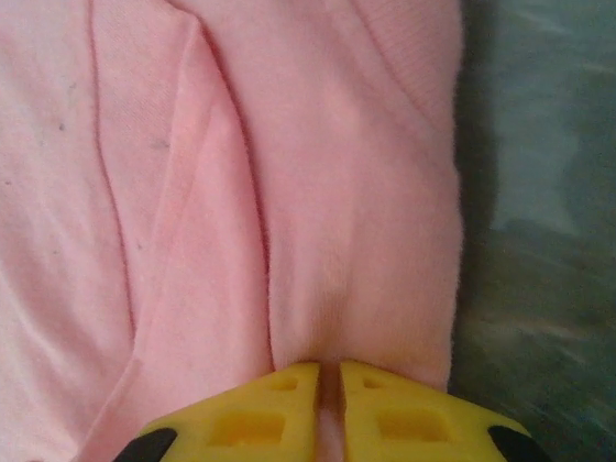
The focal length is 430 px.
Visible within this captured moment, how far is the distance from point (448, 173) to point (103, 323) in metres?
0.127

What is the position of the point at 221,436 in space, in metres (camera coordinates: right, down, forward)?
(-0.013, 0.031, 0.066)

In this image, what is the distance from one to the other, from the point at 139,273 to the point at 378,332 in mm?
79

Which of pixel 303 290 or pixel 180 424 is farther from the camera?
pixel 303 290

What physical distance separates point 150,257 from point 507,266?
0.092m

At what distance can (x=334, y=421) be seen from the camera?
8.7cm

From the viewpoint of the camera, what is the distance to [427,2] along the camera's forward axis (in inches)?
2.61

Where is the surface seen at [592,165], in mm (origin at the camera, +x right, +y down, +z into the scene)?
(40, -9, 58)

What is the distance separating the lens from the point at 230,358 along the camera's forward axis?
105 mm

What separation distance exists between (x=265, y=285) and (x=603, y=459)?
6.9 cm

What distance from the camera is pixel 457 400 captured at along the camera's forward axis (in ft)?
0.234

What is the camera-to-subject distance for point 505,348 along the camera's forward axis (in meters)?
0.072

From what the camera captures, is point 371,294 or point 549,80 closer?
point 549,80

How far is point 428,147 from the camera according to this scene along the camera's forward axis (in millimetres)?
71

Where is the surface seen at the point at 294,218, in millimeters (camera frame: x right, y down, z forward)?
(-3, -3, 88)

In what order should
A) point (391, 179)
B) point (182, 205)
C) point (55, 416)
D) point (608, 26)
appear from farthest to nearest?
point (55, 416) → point (182, 205) → point (391, 179) → point (608, 26)

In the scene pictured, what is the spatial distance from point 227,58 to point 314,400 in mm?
72

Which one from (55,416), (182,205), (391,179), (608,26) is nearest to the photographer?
(608,26)

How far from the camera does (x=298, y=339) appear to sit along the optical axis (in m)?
0.089

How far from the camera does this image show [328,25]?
0.076 metres

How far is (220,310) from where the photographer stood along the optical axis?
105 millimetres

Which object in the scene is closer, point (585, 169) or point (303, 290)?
point (585, 169)

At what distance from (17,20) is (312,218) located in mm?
135
